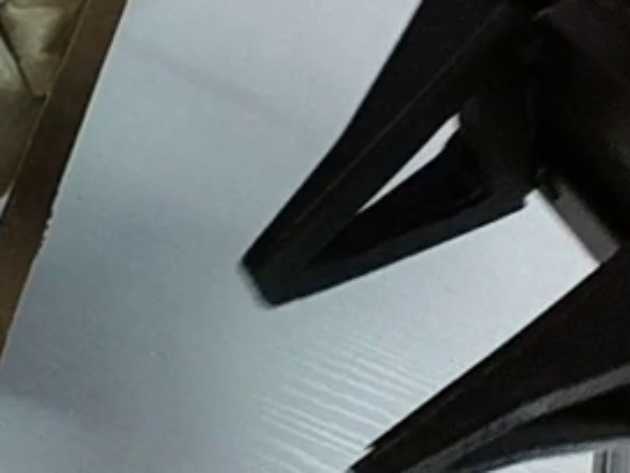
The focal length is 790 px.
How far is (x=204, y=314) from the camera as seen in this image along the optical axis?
272mm

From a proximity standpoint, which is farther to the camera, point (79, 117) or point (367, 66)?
point (367, 66)

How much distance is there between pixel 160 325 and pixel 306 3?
198 mm

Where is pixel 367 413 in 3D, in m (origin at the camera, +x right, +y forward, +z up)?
(0.020, 0.284, -0.064)

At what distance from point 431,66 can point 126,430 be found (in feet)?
0.497

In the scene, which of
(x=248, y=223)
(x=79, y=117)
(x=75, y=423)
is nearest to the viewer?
(x=79, y=117)

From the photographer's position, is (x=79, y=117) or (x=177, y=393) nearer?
(x=79, y=117)

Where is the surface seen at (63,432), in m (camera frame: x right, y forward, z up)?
(-0.076, 0.228, -0.061)

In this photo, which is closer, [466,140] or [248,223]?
[466,140]

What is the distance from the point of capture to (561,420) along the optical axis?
142 millimetres

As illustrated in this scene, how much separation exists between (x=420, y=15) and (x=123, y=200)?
0.507 ft

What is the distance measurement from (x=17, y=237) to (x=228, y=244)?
0.149 meters

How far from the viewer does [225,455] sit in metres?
0.250

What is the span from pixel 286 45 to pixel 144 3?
0.226 feet

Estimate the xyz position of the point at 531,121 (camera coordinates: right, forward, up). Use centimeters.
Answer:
(5.1, 17.8, 2.6)

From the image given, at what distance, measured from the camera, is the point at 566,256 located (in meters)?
0.382

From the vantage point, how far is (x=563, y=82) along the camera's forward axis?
15.7 centimetres

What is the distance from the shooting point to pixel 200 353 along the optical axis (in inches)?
10.38

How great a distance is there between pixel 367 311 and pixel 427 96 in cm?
16.3

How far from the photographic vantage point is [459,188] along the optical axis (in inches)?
7.32

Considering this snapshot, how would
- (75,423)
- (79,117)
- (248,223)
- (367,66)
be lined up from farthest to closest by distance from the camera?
(367,66) → (248,223) → (75,423) → (79,117)

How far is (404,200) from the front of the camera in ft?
0.601

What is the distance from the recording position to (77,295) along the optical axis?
25.3 centimetres
